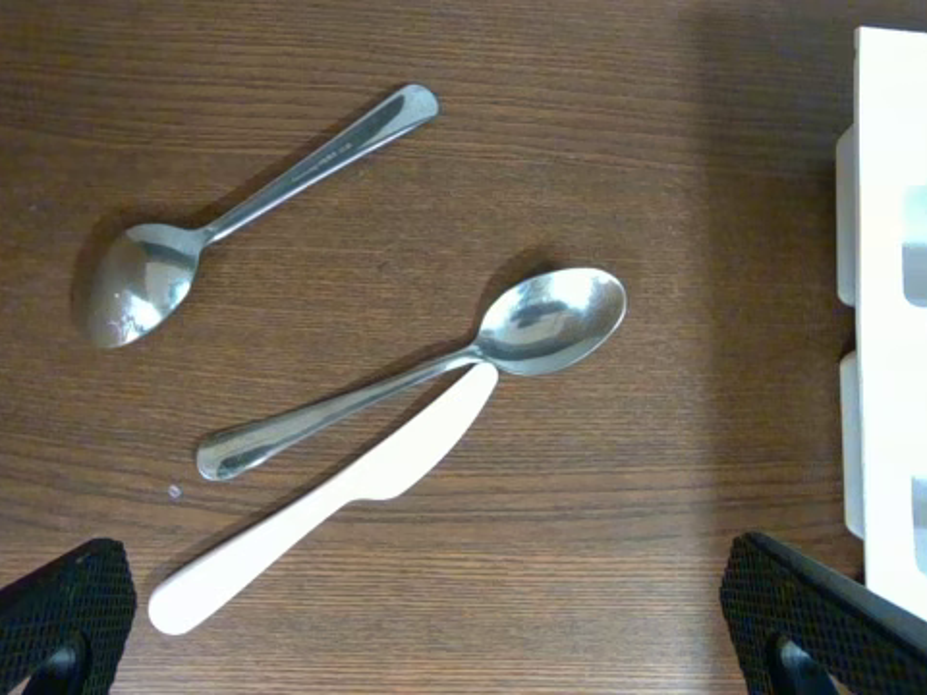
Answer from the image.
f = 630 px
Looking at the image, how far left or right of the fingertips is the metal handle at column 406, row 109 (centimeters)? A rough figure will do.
Left by 1cm.
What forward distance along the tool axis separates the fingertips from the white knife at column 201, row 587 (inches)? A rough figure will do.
5in.
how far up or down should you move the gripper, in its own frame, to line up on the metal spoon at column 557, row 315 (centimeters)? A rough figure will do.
Down by 4cm.
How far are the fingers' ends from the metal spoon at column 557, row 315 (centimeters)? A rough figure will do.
20cm.
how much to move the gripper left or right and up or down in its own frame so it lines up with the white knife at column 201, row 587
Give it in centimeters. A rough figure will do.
Left by 9cm, down by 13cm.
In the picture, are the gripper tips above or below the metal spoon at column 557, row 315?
Below.
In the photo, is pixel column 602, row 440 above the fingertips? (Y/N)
Y.
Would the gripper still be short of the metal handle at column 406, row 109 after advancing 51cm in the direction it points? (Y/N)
N.
